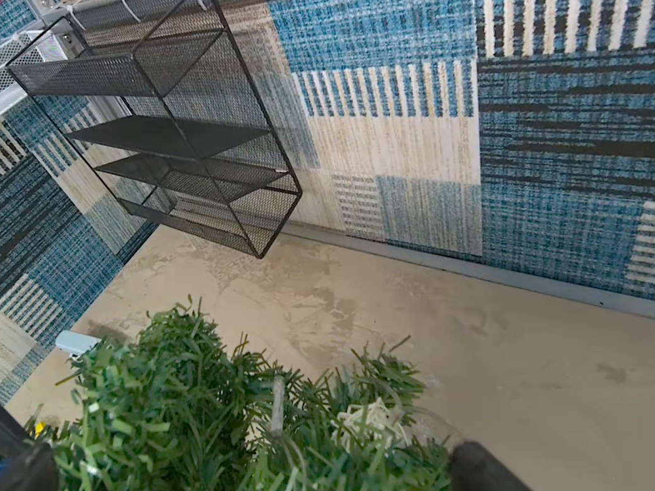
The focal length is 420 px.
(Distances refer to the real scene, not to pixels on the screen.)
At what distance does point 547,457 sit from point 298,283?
1.127 feet

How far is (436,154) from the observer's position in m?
0.529

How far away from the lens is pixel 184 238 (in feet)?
2.565

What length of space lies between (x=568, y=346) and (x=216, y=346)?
1.377ft

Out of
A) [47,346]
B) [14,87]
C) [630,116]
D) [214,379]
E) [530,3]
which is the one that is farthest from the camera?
[47,346]

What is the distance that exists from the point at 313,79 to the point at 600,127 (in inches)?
11.61

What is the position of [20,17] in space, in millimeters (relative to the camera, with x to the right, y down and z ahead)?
(-501, -349, 603)

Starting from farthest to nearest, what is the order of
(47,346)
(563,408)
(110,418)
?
1. (47,346)
2. (563,408)
3. (110,418)

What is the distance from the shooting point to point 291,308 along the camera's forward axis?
2.006 feet

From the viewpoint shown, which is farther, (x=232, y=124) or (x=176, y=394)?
(x=232, y=124)

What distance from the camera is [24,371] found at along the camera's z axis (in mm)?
703

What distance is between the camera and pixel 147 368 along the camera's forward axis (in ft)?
0.488

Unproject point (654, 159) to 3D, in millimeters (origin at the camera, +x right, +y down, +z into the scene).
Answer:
(288, -73, 436)

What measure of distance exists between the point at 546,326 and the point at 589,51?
0.870 ft

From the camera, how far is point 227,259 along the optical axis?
0.712m

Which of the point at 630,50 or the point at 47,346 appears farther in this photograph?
the point at 47,346

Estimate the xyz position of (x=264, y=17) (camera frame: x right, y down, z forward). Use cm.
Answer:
(-7.7, -25.2, 48.6)

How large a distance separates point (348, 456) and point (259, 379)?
0.070 meters

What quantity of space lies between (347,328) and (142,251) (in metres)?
0.459

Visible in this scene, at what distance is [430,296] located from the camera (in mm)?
572

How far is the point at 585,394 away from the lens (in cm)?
46.1

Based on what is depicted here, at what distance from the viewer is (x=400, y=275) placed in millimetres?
606
